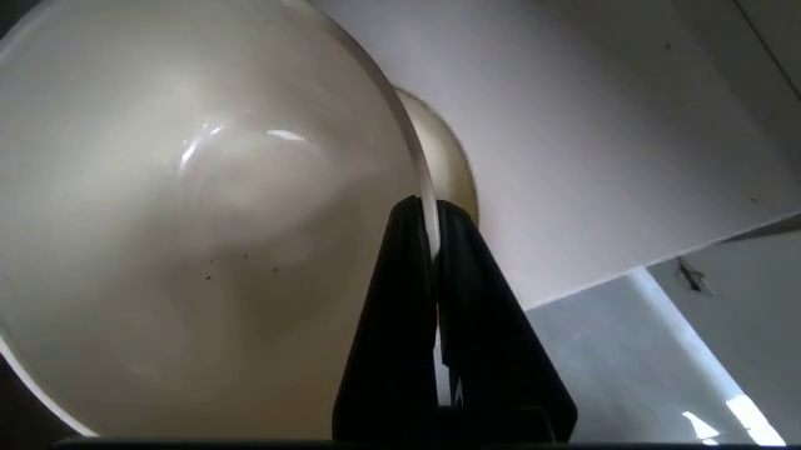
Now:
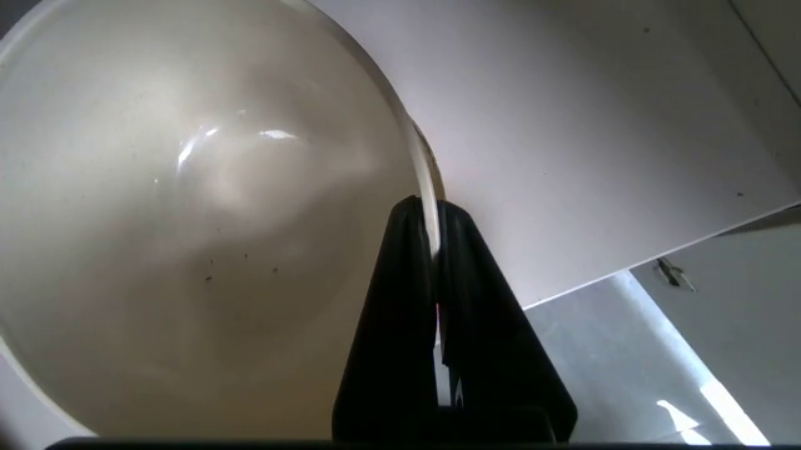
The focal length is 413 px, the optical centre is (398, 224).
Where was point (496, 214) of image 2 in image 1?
[518, 214]
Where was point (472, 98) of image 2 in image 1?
[498, 106]
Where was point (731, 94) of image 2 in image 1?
[746, 104]
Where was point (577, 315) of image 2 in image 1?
[597, 320]
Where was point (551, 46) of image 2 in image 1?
[574, 58]
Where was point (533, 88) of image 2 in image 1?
[556, 97]
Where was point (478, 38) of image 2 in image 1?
[505, 50]
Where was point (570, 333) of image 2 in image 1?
[589, 337]
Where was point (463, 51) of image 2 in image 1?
[491, 62]
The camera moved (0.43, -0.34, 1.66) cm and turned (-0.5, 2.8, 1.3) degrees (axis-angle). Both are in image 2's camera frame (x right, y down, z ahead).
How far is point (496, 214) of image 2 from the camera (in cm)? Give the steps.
Same point in image 1: (518, 214)
Lens distortion: small
With the camera's turn undone = (518, 214) rotated by (0.5, -2.8, -1.3) degrees = (496, 208)
Shift in y = 208 - 214 = -6 px, too small to triangulate
Estimated depth ≈ 18.9 cm
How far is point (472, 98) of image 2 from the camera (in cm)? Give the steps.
Same point in image 1: (498, 106)
Lens distortion: small
With the camera's turn undone = (498, 106) rotated by (0.5, -2.8, -1.3) degrees = (474, 101)
Shift in y = 101 - 98 = 3 px, too small to triangulate
Estimated depth ≈ 20.1 cm
